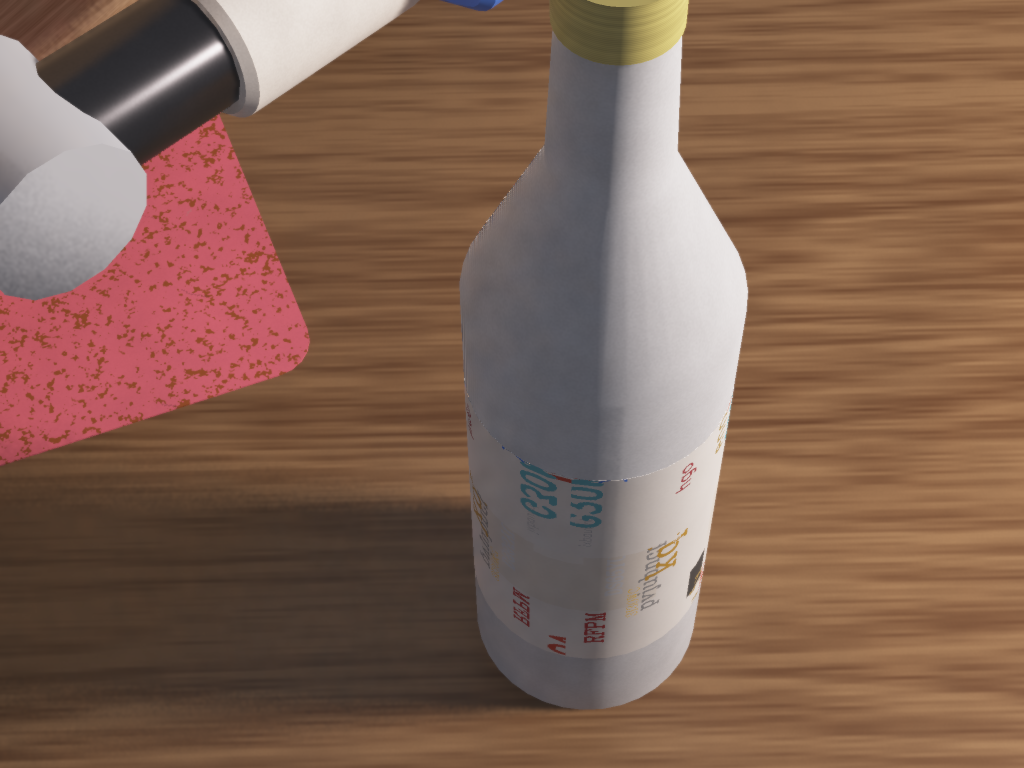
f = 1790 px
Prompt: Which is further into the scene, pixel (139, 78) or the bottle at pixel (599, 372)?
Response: The farther one is pixel (139, 78).

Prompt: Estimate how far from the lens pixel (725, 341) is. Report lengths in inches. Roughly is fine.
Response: The camera is 18in from pixel (725, 341).

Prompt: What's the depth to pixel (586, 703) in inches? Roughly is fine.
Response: I'd say 24in.

